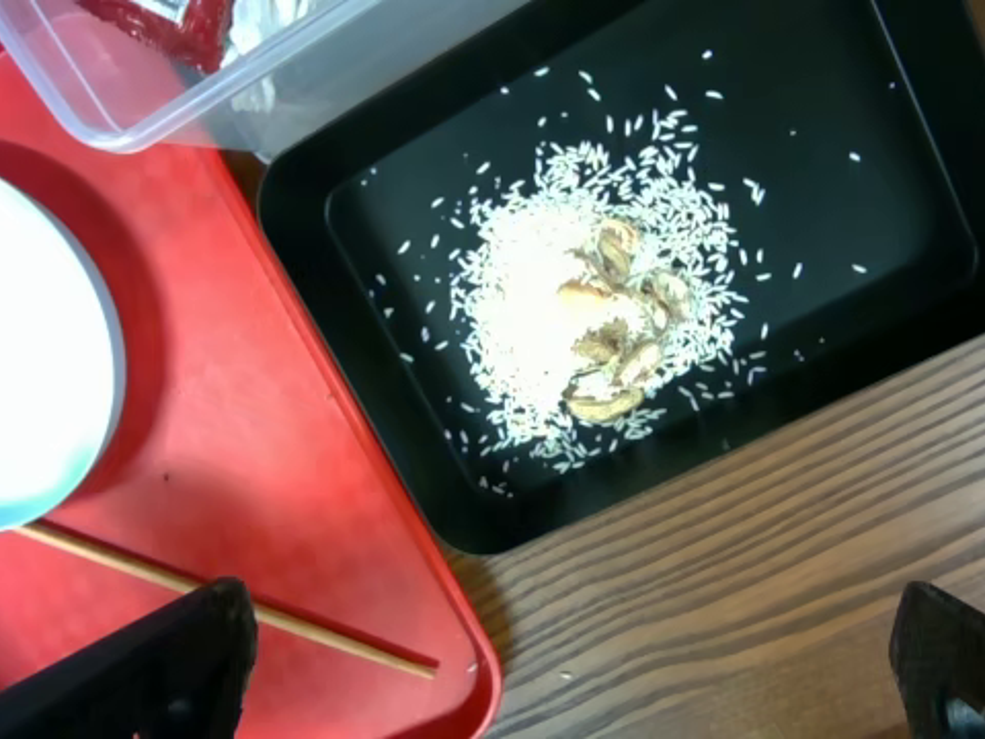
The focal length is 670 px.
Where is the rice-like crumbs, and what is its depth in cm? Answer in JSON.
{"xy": [579, 308], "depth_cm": 29.1}
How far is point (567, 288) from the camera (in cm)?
29.0
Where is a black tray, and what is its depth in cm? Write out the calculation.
Pixel: (908, 185)
Opposite edges: (338, 364), (983, 61)
Size in pixels = sqrt((983 - 338)^2 + (364 - 61)^2) = 713 px
Physical size: about 27.2 cm
Distance from the camera = focal length * physical size / size in pixels = 670 * 27.2 / 713 = 25.6 cm
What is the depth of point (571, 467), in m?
0.31
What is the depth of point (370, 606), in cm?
33.7
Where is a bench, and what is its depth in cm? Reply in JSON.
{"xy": [848, 536], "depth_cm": 30.8}
